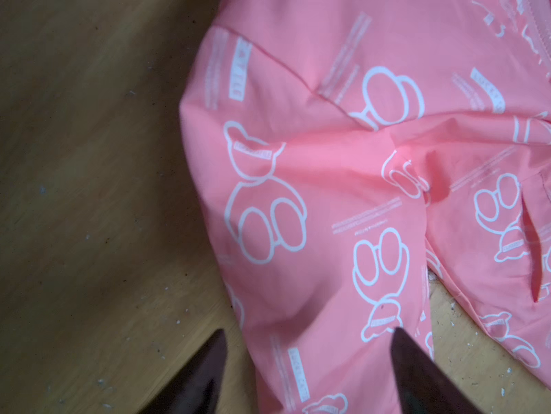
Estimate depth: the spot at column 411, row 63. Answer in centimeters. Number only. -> 11
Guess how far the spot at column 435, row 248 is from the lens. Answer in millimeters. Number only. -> 173
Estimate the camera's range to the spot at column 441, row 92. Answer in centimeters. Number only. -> 12
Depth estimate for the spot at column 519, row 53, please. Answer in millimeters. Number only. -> 148
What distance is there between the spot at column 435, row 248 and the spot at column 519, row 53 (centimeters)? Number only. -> 14
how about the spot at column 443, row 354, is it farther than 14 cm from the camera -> yes
